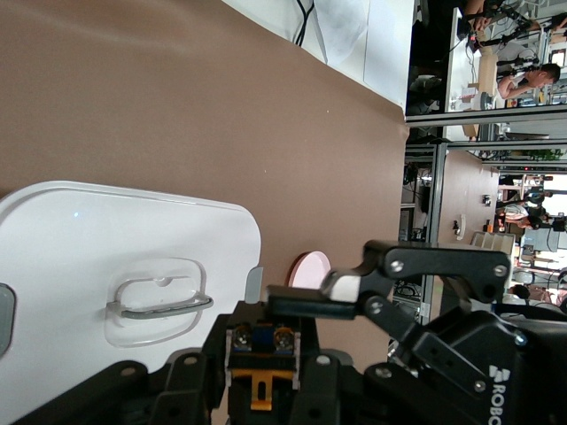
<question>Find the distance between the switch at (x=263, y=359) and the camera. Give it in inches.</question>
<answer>About 4.9 inches.</answer>
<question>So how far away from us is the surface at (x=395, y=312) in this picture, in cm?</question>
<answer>About 13.9 centimetres.</answer>
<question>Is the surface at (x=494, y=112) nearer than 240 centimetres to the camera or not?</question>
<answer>Yes.</answer>
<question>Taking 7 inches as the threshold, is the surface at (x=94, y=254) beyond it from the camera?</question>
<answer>Yes.</answer>
